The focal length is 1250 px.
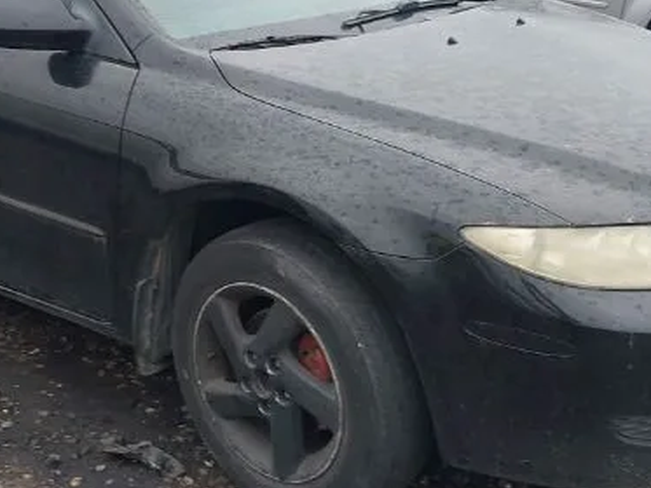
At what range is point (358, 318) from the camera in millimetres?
2772

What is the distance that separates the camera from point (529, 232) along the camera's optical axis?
263 cm

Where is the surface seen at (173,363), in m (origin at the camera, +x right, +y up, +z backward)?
(-0.42, -0.33, -3.44)

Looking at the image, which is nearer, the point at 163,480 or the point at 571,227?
the point at 571,227

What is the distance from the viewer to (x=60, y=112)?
3195mm

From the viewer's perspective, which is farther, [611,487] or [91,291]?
[91,291]

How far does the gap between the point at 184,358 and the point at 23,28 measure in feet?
3.03

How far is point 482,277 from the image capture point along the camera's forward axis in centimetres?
262

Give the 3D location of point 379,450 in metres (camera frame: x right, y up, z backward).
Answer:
(0.12, -0.46, -2.81)

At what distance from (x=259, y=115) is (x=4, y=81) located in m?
0.80

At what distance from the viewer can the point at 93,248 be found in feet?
10.6

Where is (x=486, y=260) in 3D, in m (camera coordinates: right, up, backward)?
(0.33, -0.03, -2.62)

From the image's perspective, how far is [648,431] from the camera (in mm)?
2687

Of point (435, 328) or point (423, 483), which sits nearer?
point (435, 328)

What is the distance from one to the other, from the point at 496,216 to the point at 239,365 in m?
0.77

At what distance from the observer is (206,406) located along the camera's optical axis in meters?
3.15

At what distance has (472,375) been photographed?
2.69m

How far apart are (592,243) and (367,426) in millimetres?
631

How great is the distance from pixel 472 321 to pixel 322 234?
410 millimetres

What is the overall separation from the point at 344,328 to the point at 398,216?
0.91 ft

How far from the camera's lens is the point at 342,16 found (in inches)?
138
